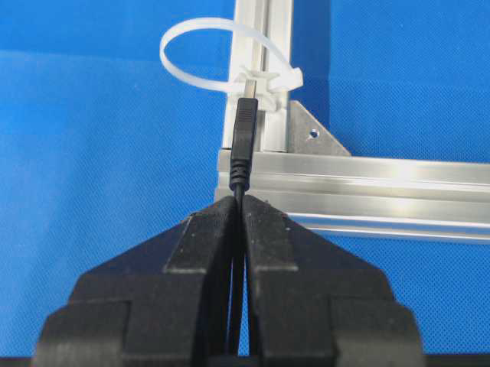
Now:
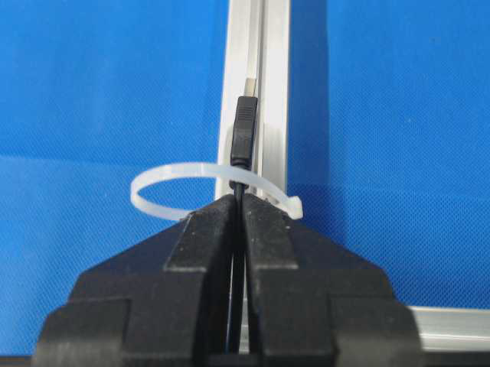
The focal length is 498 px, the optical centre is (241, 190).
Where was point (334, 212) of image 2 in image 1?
[333, 100]
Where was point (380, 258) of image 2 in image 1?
[372, 136]
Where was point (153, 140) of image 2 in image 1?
[176, 41]
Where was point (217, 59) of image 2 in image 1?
out of view
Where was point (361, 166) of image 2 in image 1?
[358, 62]
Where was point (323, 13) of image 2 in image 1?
out of view
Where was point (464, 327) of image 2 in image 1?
[438, 176]
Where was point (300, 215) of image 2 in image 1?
[302, 84]
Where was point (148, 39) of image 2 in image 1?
out of view
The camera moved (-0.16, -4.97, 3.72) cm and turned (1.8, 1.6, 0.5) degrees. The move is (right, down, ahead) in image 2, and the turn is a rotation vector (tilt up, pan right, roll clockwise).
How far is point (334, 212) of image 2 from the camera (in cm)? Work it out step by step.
Same point in image 1: (333, 100)
Lens distortion: small
Without the rotation = (333, 100) rotated by (-1.8, -1.6, -0.5) degrees = (318, 116)
Shift in y = 116 − 212 = -96 px
Pixels from centre = 116 − 190 = -74 px
Depth = (focal length × move down − pixels from centre × move ahead) ÷ shift = (498 × (-4.97) − (-74) × 3.72) ÷ (-96) = (-2475.06 − (-275.28)) ÷ (-96) = -2199.78 ÷ (-96) = 22.9 cm
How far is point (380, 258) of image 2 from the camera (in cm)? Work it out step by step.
Same point in image 1: (372, 136)
Lens distortion: small
Without the rotation = (372, 136) rotated by (-1.8, -1.6, -0.5) degrees = (356, 151)
Shift in y = 151 − 258 = -107 px
Pixels from centre = 151 − 190 = -39 px
Depth = (focal length × move down − pixels from centre × move ahead) ÷ shift = (498 × (-4.97) − (-39) × 3.72) ÷ (-107) = (-2475.06 − (-145.08)) ÷ (-107) = -2329.98 ÷ (-107) = 21.8 cm
